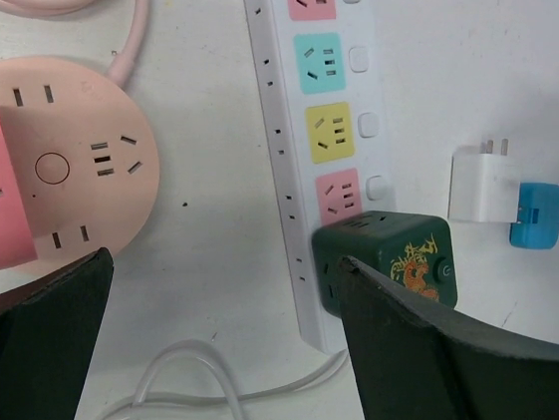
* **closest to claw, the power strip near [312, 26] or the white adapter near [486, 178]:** The power strip.
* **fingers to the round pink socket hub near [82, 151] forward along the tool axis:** 5.8 centimeters.
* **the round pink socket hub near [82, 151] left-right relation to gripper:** Left.
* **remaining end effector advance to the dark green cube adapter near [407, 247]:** 3.3 centimeters.
